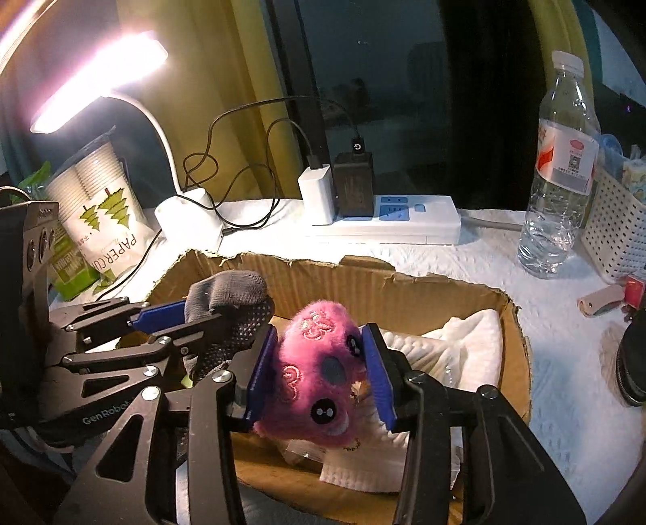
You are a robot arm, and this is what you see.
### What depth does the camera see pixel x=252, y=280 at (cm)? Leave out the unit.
15.2

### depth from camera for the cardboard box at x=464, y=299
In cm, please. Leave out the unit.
13.1

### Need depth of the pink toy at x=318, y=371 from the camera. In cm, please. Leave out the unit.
9.7

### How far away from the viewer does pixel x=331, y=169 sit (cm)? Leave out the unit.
25.8

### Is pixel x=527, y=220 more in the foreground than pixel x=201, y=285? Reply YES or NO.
NO

